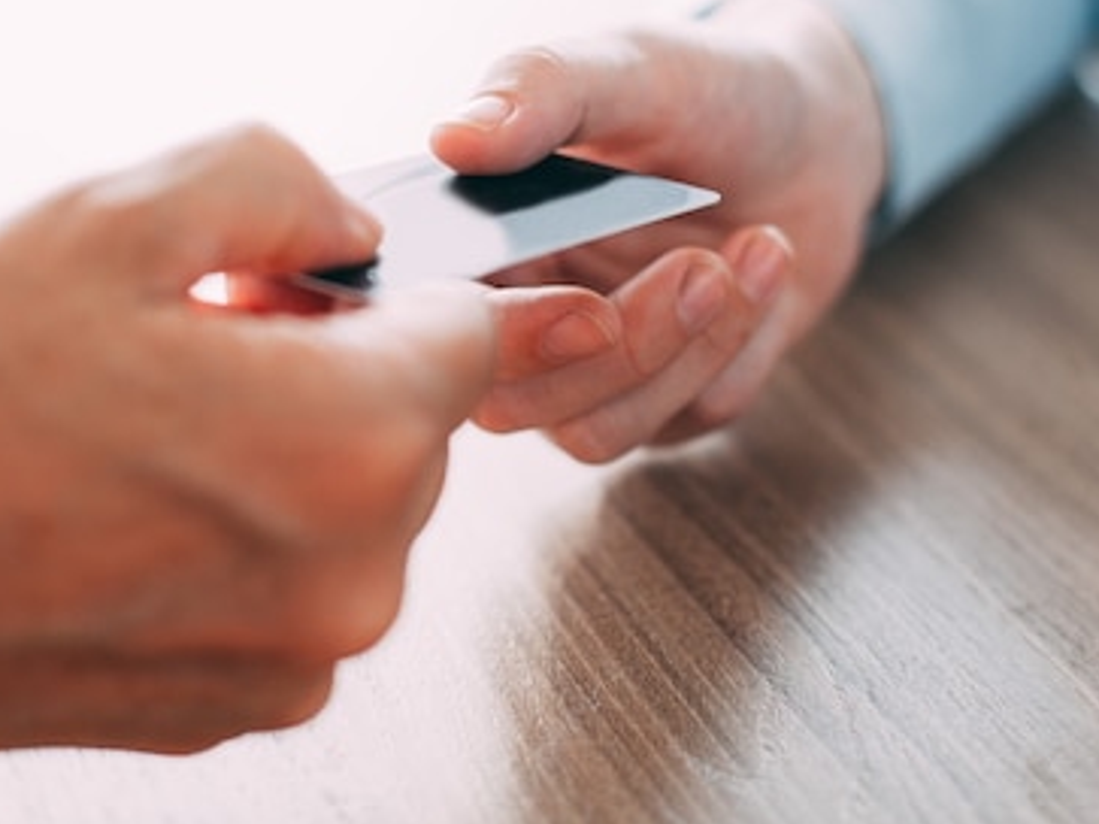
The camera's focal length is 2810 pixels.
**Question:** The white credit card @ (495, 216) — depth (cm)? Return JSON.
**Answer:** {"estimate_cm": 47.5}

